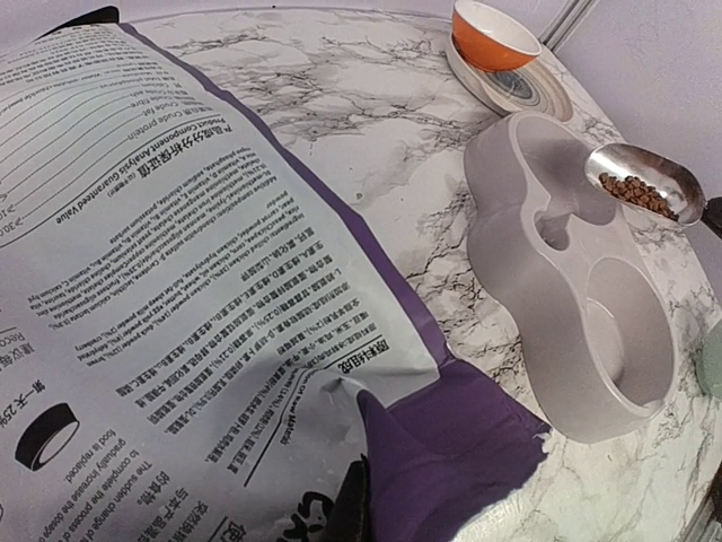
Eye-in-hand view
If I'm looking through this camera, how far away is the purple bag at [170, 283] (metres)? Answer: 0.112 metres
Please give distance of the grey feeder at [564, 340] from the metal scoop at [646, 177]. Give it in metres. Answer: 0.170 metres
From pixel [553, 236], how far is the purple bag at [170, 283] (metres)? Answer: 0.254 metres
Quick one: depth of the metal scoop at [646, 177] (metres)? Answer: 0.260 metres
